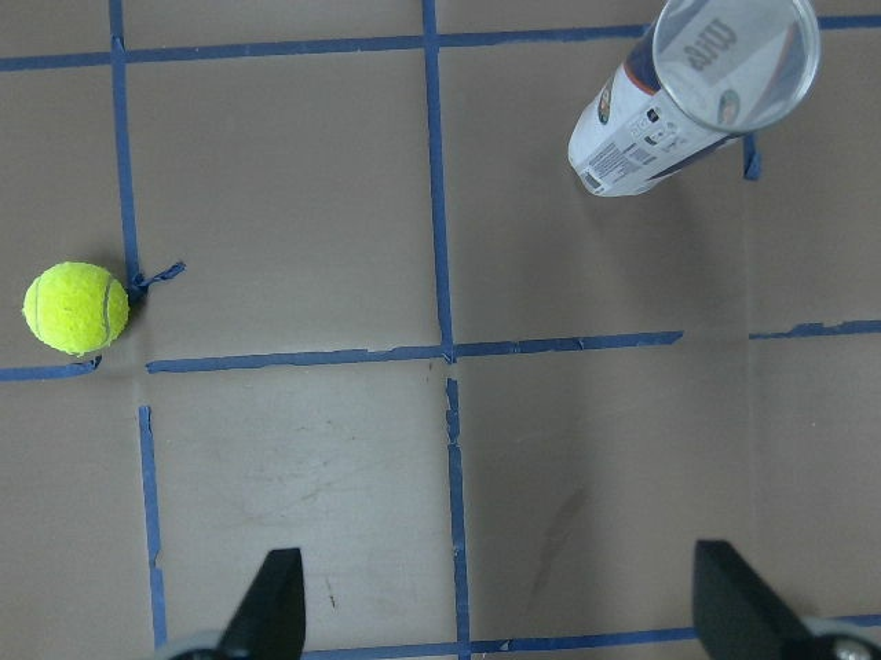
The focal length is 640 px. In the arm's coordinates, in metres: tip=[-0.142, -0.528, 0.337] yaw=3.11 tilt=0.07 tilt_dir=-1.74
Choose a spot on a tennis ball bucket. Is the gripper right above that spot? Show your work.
Tennis ball bucket: at (702, 55)
Spot straight below the gripper: (456, 389)
Gap right in the image ≈ 0.118 m
Gap up in the image ≈ 0.187 m
Image right, in the arm's axes = (cos(yaw), sin(yaw)) = (cos(3.11), sin(3.11)) = (-1.000, 0.032)
Image up, in the arm's axes = (-sin(yaw), cos(yaw)) = (-0.032, -1.000)
Move = gap right × image right + gap up × image up = 0.118 × (-1.000, 0.032) + 0.187 × (-0.032, -1.000) = (-0.124, -0.183) m
Goal = tip + move = (-0.142, -0.528) + (-0.124, -0.183) = (-0.266, -0.711) m
Distance to move = √((-0.124)² + (-0.183)²) = 0.221 m
Lined up (within 0.02 m)? 0.221 ≥ 0.02, so no
